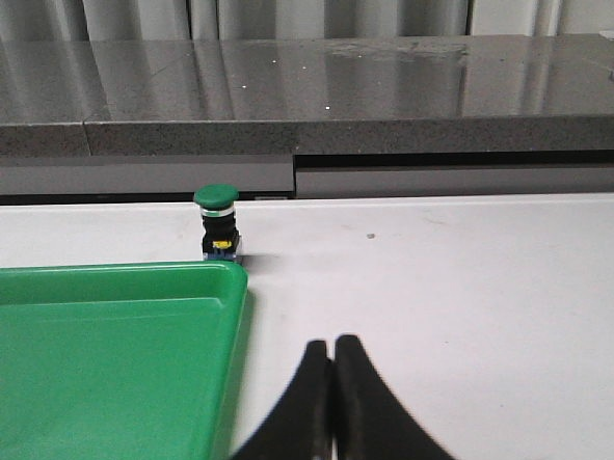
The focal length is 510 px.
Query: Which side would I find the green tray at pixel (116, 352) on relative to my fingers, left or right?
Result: left
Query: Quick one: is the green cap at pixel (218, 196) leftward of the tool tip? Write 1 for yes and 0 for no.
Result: 1
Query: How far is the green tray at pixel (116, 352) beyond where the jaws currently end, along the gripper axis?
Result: 22.1 cm
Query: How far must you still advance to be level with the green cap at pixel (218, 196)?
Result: 31.8 cm
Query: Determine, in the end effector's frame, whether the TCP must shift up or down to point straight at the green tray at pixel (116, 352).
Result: down
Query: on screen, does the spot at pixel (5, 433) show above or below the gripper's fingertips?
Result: below
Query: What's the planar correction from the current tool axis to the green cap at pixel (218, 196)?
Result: left 9.9 cm and down 4.9 cm
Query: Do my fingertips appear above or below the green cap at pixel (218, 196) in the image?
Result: below
